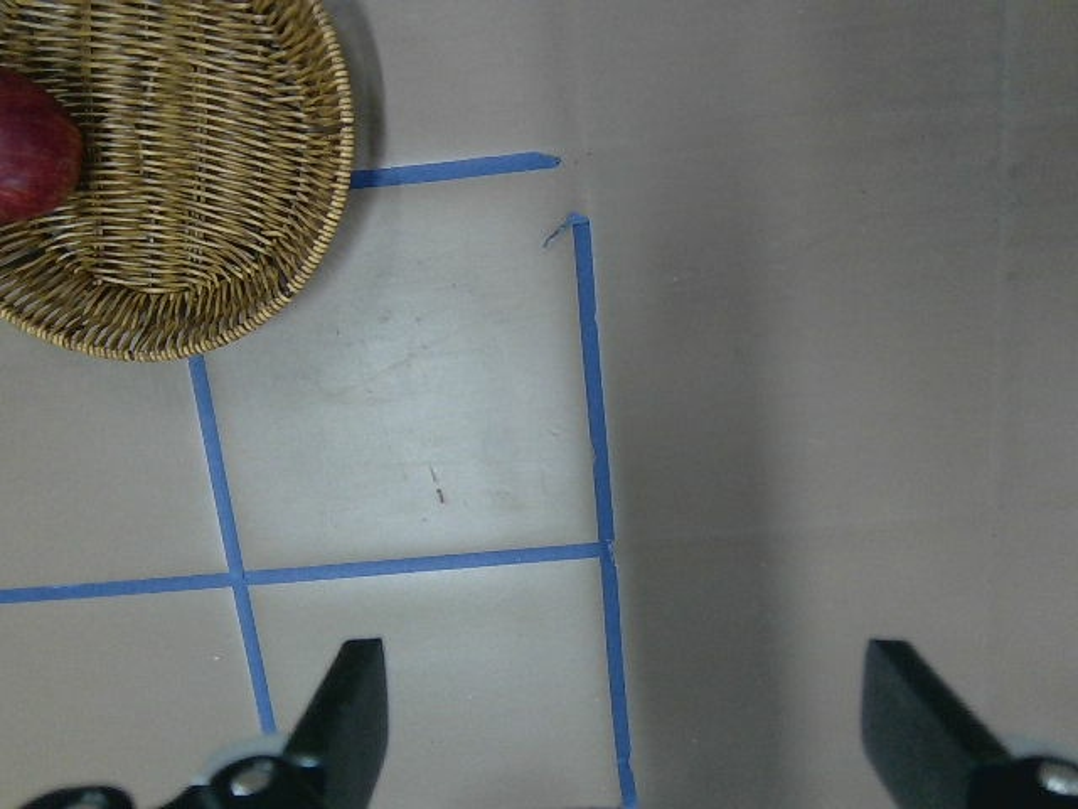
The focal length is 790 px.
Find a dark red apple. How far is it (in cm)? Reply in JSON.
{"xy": [39, 133], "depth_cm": 39.2}
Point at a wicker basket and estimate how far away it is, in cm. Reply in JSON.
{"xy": [211, 105], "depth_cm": 43.4}
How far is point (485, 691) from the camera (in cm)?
53.7
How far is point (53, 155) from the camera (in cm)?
40.3
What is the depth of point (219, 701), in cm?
54.3
